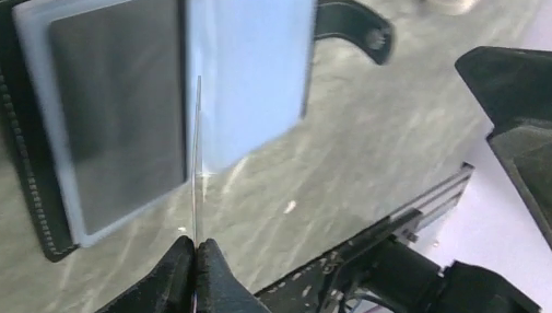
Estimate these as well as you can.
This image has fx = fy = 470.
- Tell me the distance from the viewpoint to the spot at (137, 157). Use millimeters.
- Roughly 178 millimeters.
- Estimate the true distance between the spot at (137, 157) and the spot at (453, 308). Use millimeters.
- Roughly 369 millimeters.
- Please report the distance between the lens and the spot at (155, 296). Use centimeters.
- Roughly 9.0 centimeters.
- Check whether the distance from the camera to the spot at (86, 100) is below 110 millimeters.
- No.
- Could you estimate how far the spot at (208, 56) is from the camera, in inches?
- Roughly 7.3 inches.
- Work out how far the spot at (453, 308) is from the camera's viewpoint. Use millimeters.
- Roughly 445 millimeters.
